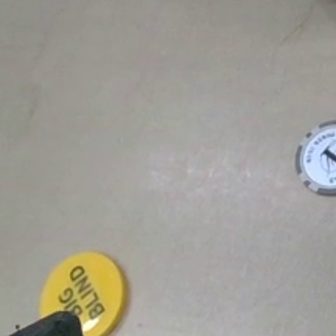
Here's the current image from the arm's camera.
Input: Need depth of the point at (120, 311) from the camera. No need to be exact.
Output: ~0.35 m
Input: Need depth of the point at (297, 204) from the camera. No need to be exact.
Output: ~0.33 m
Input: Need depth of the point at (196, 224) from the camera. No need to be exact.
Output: ~0.35 m
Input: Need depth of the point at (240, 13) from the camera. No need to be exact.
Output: ~0.40 m
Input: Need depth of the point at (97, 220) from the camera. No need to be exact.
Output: ~0.38 m
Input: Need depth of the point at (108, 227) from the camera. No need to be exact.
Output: ~0.38 m
